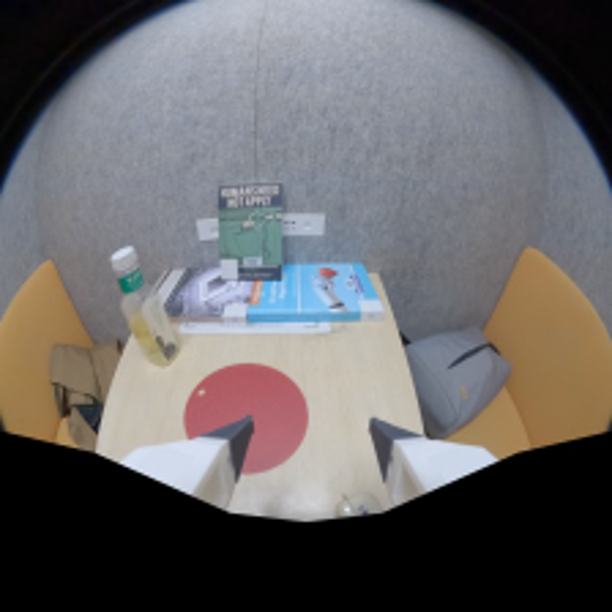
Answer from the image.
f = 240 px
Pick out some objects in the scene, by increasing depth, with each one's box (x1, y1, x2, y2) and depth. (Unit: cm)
- clear plastic bottle: [109, 246, 178, 366], 28.9 cm
- red round mat: [183, 363, 309, 473], 30.6 cm
- green book: [219, 183, 284, 281], 46.2 cm
- gray book: [153, 268, 254, 322], 47.9 cm
- gray bag: [407, 328, 511, 440], 48.7 cm
- blue book: [246, 262, 385, 322], 48.7 cm
- white wall socket: [197, 213, 325, 240], 50.7 cm

